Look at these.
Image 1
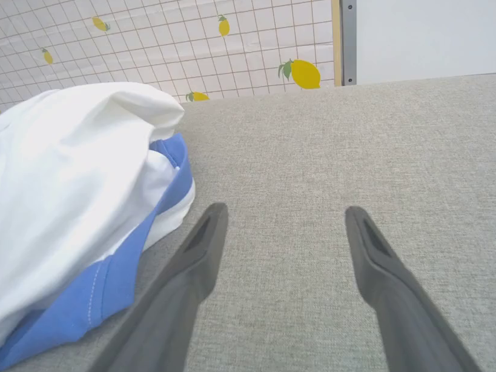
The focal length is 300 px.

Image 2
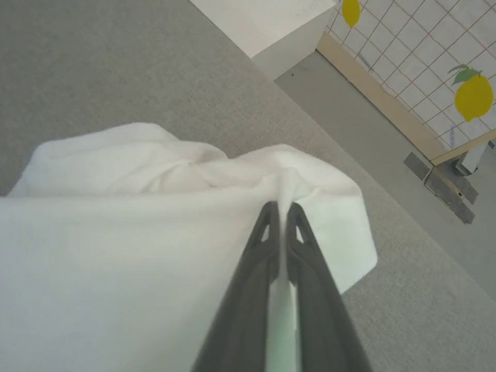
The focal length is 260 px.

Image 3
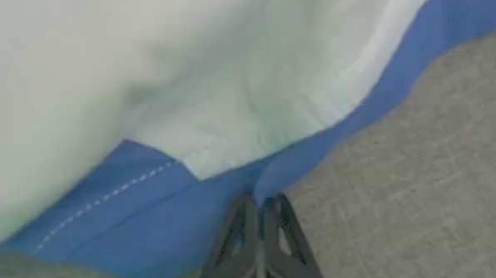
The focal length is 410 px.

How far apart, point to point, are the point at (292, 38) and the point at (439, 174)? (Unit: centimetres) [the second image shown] About 55.2 centimetres
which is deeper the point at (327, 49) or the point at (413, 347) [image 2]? The point at (327, 49)
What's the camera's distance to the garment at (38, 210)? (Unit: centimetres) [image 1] About 16.9 centimetres
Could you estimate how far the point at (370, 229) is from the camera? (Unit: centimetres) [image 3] About 11.4 centimetres
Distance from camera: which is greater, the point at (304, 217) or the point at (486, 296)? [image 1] The point at (304, 217)
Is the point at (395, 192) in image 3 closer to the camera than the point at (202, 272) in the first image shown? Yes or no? No
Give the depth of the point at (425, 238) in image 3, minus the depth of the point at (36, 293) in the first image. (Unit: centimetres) -4.3 centimetres
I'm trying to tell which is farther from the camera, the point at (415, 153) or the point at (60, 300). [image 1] The point at (415, 153)
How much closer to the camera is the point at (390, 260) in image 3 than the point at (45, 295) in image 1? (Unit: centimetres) 5.0 centimetres
